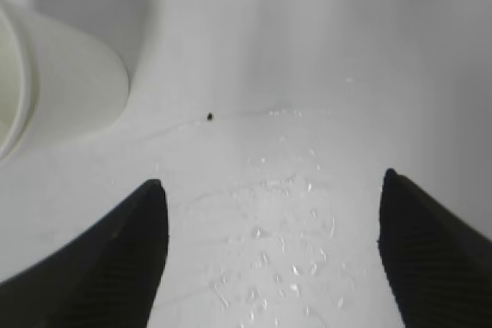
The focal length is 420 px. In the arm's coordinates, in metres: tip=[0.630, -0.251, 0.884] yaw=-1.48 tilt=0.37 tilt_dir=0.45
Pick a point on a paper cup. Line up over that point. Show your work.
Paper cup: pixel (64, 82)
Where the gripper would land: (294, 151)
Error right in the image: about -0.079 m
Error up in the image: about 0.035 m
Image right, in the arm's axes = (cos(yaw), sin(yaw)) = (cos(-1.48), sin(-1.48)) = (0.091, -0.996)
Image up, in the arm's axes = (-sin(yaw), cos(yaw)) = (0.996, 0.091)
Move = error right * image right + error up * image up = -0.079 * (0.091, -0.996) + 0.035 * (0.996, 0.091) = (0.028, 0.082) m
Target = tip + move = (0.630, -0.251) + (0.028, 0.082) = (0.658, -0.169) m
Length of the move = sqrt(0.028^2 + 0.082^2) = 0.087 m
Lined up before moving (within 0.02 m)? 0.087 >= 0.02, so no
